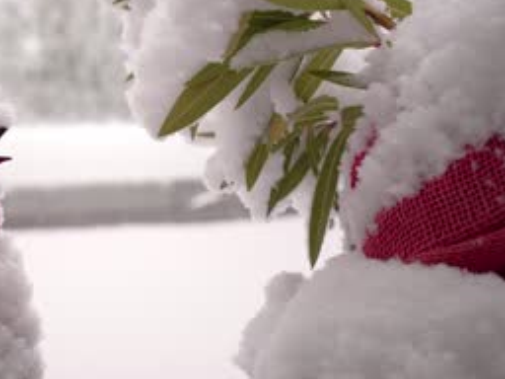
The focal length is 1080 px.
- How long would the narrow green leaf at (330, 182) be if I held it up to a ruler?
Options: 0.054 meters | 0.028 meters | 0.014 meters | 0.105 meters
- 0.105 meters
